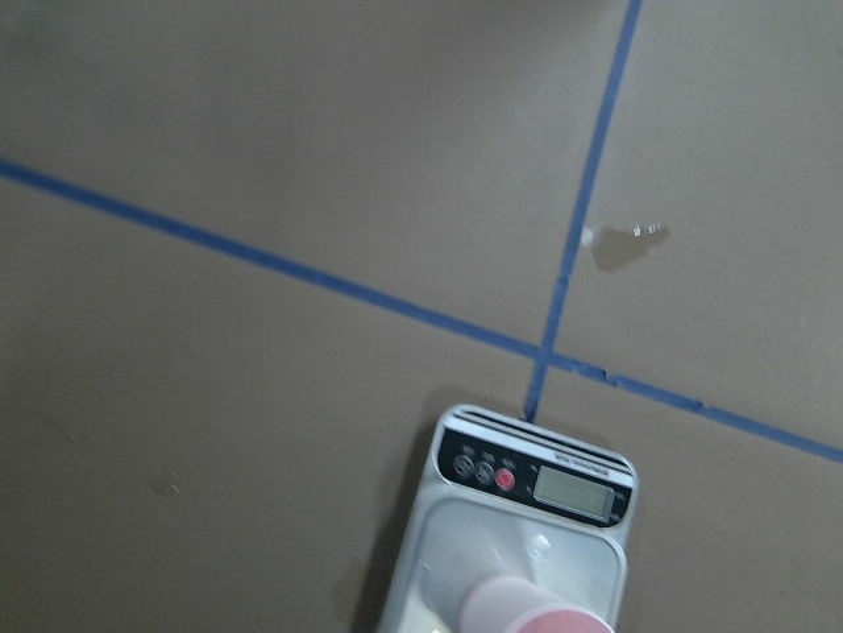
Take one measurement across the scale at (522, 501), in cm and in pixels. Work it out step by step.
Real size ≈ 15.4 cm
Edges: (412, 515), (625, 572)
Size in pixels = √((625 - 412)² + (572 - 515)²) = 220 px
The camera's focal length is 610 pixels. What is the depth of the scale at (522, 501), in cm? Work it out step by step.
Depth = focal length × real size / size in pixels = 610 × 15.4 / 220 = 42.7 cm
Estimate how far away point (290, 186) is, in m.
0.433
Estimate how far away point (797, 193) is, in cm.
51.0
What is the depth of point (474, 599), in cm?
37.0
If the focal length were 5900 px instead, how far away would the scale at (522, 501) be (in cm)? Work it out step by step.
Depth = focal length × real size / size in pixels = 5900 × 15.4 / 220 = 413.0 cm
